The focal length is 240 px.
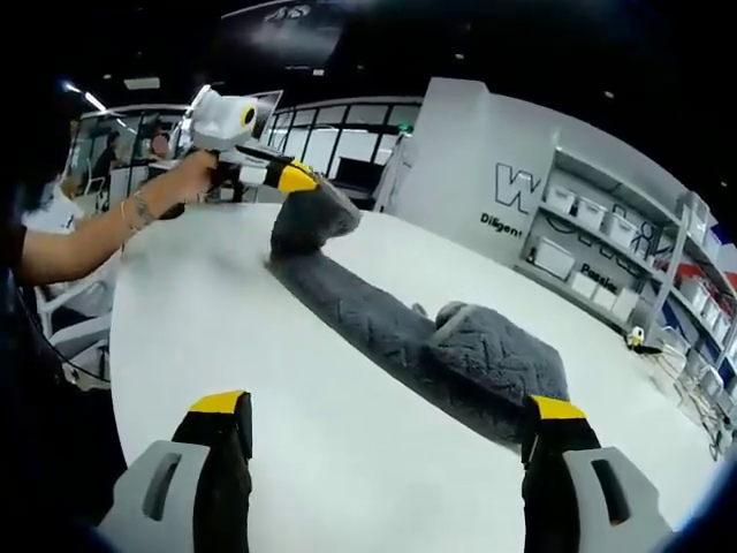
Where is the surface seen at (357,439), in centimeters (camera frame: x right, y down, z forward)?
(-1.7, 10.6, 14.5)

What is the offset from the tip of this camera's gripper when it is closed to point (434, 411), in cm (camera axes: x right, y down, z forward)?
(3.4, 5.3, 6.1)

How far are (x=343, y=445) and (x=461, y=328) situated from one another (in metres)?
0.136

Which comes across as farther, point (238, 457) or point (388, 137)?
point (388, 137)

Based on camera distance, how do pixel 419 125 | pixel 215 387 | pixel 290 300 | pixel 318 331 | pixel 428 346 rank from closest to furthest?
pixel 215 387 → pixel 428 346 → pixel 318 331 → pixel 290 300 → pixel 419 125

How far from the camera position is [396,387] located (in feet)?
0.674

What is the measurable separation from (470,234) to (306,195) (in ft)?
8.582

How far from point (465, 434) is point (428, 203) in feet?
9.345

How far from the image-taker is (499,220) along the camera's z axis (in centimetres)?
241.0

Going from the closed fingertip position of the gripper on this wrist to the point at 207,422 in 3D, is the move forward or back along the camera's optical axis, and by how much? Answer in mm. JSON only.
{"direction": "back", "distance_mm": 62}

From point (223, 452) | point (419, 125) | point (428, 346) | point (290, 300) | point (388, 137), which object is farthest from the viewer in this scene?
point (388, 137)

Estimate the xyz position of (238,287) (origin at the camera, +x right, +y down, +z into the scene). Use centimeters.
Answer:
(-17.7, 0.0, 26.5)

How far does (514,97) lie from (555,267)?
206.1cm

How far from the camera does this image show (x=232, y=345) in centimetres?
18.3

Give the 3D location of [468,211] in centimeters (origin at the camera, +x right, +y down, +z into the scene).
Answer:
(98.2, -86.8, 256.8)

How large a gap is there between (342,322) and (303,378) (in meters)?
0.081

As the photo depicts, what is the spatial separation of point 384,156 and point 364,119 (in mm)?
950

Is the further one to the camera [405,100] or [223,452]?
[405,100]

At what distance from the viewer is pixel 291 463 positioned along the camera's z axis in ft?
0.369

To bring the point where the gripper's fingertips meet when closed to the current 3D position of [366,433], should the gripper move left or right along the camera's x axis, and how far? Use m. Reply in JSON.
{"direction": "left", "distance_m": 0.022}

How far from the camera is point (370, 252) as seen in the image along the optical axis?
550mm

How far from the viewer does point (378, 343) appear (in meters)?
0.229

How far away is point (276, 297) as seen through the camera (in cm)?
27.5

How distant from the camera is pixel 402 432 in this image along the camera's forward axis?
161 mm

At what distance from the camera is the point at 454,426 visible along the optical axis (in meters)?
0.176

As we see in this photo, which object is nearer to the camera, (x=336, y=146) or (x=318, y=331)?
(x=318, y=331)

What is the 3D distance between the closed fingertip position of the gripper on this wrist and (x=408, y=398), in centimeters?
8.1
